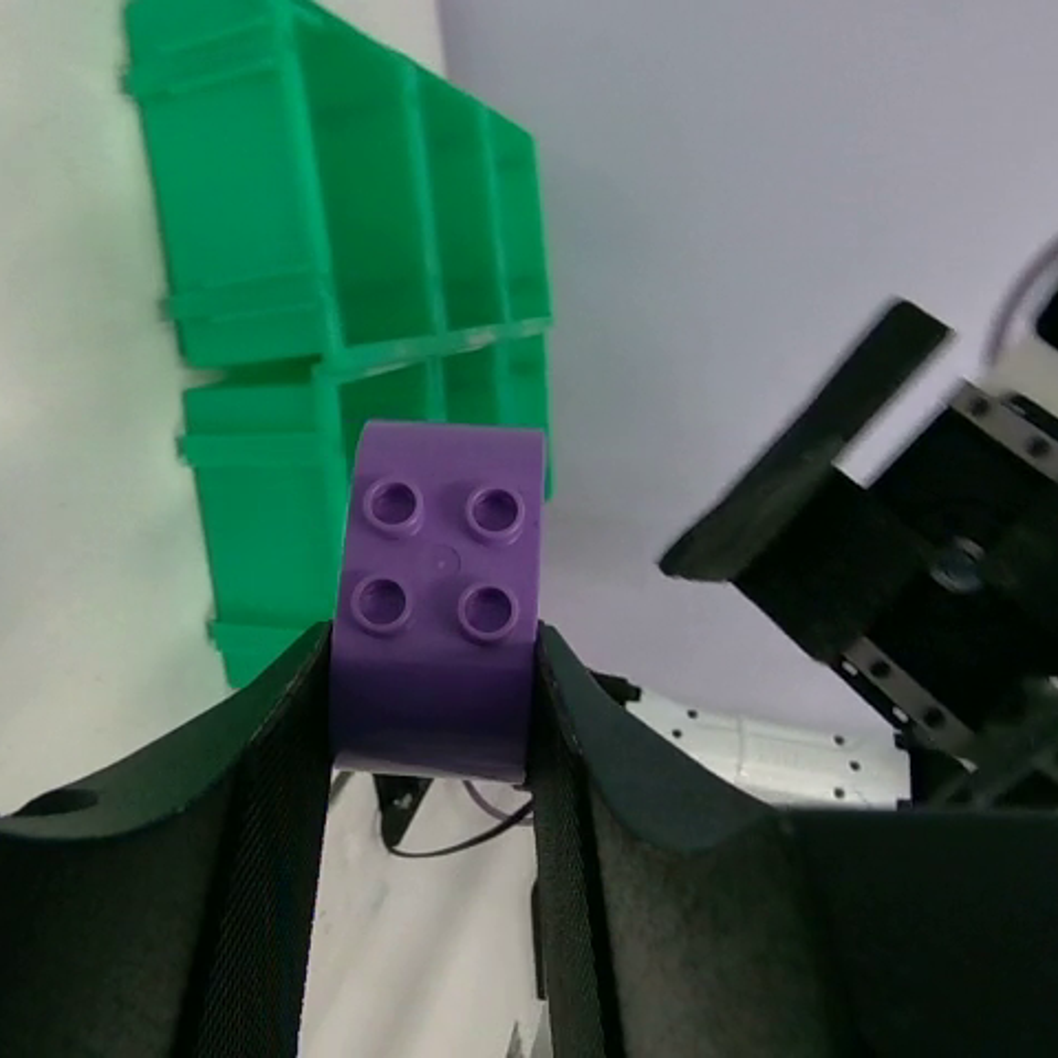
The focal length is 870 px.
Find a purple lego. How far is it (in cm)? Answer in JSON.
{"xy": [437, 596], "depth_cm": 13.1}
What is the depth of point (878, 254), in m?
0.665
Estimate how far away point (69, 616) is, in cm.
32.4
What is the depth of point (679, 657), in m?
0.893
